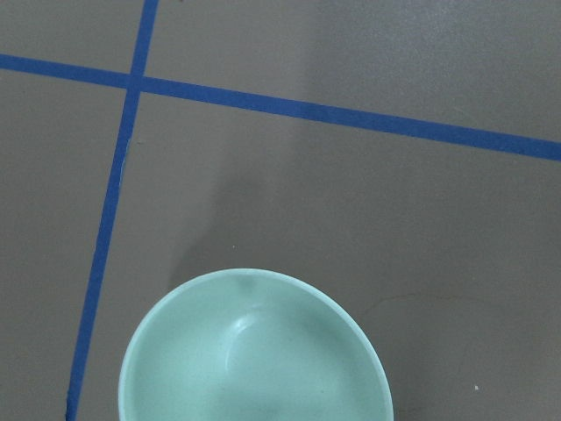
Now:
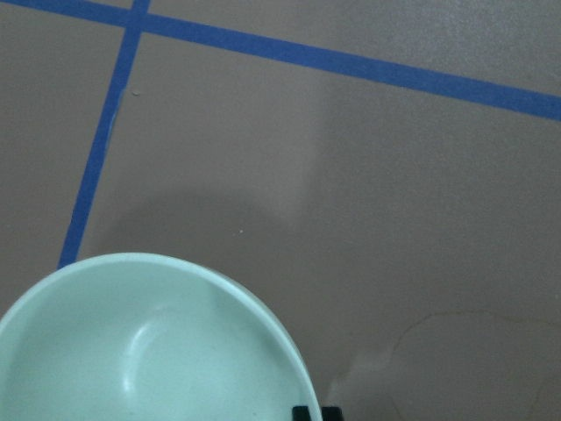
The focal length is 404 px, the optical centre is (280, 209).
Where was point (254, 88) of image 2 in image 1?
[235, 133]
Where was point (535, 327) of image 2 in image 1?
[459, 302]
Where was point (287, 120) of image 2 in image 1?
[263, 157]
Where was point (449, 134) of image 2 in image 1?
[386, 161]
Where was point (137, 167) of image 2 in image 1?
[146, 201]
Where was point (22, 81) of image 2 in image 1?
[43, 136]
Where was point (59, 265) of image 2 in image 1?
[89, 284]
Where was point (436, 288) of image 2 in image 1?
[385, 278]
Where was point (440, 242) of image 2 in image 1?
[386, 244]
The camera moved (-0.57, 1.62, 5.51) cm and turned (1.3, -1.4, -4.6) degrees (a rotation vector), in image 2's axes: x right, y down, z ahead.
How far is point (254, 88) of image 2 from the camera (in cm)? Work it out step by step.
Match in image 1: (235, 133)
Lens distortion: small
With the camera's turn undone = (235, 133) rotated by (-1.3, 1.4, 4.6) degrees = (251, 140)
Disparity in y = 140 - 88 = 52 px
Pixels from centre = 140 - 209 = -69 px
Depth = (focal length × move down - pixels from centre × move ahead) / disparity = (404 × 1.62 - (-69) × 5.51) / 52 = (654.48 - (-380.19)) / 52 = 1034.67 / 52 = 19.9 cm
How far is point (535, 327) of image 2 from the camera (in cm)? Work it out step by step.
Match in image 1: (459, 302)
Lens distortion: small
With the camera's turn undone = (459, 302) rotated by (-1.3, 1.4, 4.6) degrees = (463, 328)
Disparity in x = 463 - 535 = -72 px
Pixels from centre = 463 - 280 = 183 px
Depth = (focal length × move right - pixels from centre × move ahead) / disparity = (404 × (-0.57) - 183 × 5.51) / (-72) = (-230.28 - 1008.33) / (-72) = -1238.61 / (-72) = 17.2 cm
